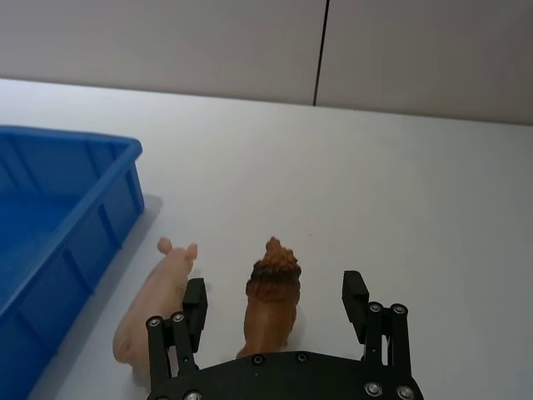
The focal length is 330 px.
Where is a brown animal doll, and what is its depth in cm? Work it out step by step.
Position in the image: (272, 287)
Endpoints: (247, 296), (297, 303)
Size in the image = √((297 − 247)² + (303 − 296)²) = 50 px
Actual size ≈ 3.2 cm
Depth = focal length × actual size / size in the image = 330 × 3.2 / 50 = 21.1 cm
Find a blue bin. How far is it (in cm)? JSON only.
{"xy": [71, 178], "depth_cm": 32.6}
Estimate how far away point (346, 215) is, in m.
0.336
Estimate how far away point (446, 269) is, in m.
0.287
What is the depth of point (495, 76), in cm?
46.2
